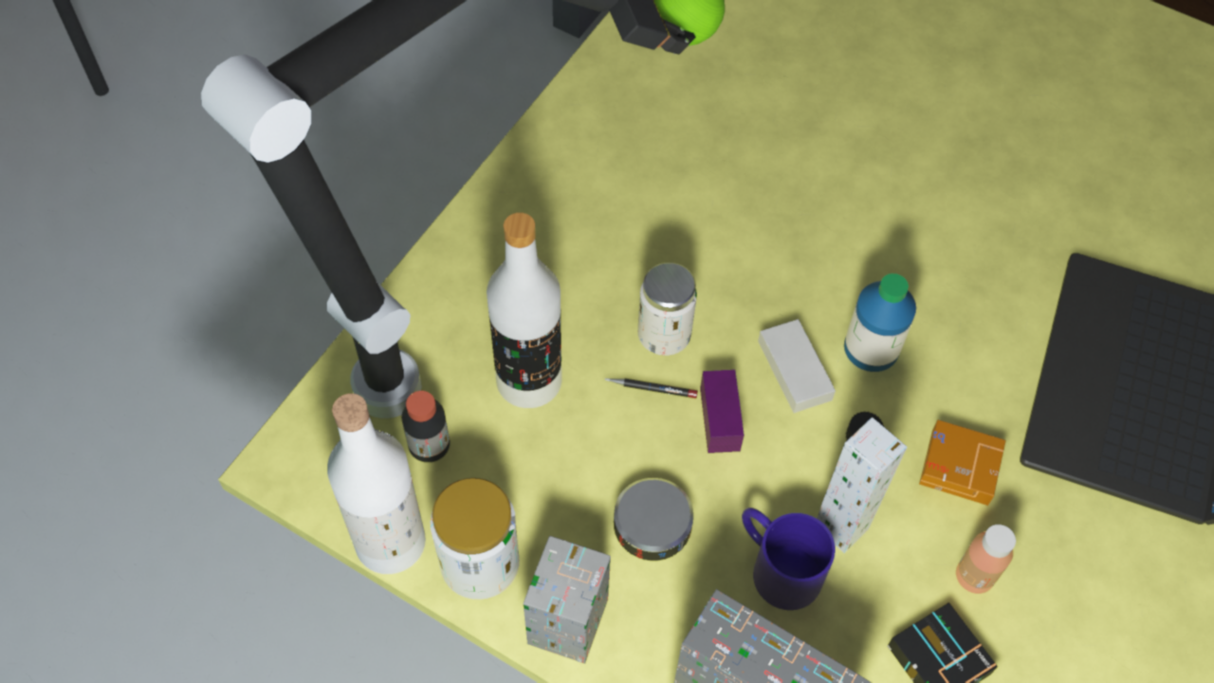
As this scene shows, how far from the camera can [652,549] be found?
4.644 feet

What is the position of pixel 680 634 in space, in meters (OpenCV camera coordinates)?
(0.076, 0.304, 1.403)

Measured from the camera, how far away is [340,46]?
1110mm

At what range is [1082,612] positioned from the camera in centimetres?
142.3

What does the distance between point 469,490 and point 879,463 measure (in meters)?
0.400

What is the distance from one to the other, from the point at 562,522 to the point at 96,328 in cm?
125.7

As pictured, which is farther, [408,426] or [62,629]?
[62,629]

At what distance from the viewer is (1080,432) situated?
1520mm

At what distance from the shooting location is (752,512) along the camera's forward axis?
139.8cm

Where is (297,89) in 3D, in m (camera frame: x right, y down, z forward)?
(-0.246, -0.200, 1.074)

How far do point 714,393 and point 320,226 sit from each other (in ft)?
1.666

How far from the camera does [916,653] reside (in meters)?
1.368

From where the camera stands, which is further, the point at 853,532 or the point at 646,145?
the point at 646,145

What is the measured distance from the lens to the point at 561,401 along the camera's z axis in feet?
5.054

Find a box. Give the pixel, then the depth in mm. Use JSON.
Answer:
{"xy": [963, 462], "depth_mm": 1481}

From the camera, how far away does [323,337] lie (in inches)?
93.21

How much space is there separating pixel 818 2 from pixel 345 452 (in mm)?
1002

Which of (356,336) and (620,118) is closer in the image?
(356,336)
